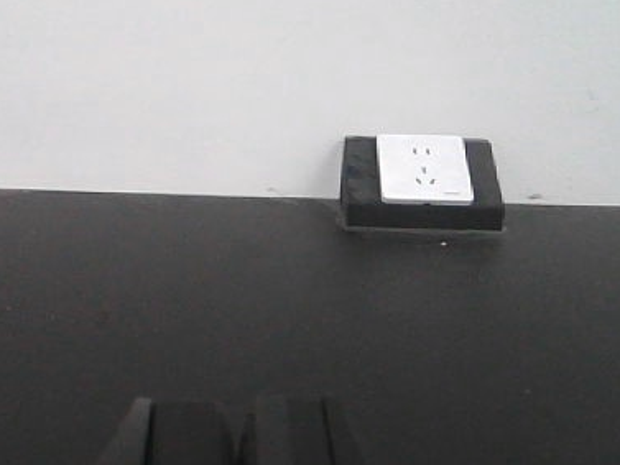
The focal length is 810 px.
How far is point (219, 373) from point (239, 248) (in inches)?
8.72

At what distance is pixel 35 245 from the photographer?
697 mm

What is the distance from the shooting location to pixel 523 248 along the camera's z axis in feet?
2.48

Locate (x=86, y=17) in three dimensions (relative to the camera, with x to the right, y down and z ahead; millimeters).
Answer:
(-216, -208, 777)

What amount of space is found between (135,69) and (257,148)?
0.15m

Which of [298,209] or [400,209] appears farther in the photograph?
[298,209]

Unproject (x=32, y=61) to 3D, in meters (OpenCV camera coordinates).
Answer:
(-0.274, -0.169, 0.789)

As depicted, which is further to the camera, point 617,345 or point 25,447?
point 617,345

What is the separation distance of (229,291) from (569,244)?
333mm

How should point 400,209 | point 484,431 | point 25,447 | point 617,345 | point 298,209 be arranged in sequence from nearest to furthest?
point 25,447 → point 484,431 → point 617,345 → point 400,209 → point 298,209

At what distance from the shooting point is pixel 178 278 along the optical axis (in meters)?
0.65

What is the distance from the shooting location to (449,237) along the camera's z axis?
773 millimetres

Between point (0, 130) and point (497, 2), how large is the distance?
1.655 feet

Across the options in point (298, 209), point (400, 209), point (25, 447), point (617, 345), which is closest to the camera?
point (25, 447)

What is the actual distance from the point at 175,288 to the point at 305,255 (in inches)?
5.18

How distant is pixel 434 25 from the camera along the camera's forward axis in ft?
2.63

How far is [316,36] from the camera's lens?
798 mm

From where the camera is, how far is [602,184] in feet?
2.87

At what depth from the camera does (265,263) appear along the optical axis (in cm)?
68.6

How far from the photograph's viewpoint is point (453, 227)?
0.78 metres

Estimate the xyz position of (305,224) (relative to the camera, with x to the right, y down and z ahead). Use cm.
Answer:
(-0.5, -0.8, 78.8)

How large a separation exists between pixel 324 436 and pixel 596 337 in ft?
1.73

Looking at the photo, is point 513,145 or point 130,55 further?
point 513,145
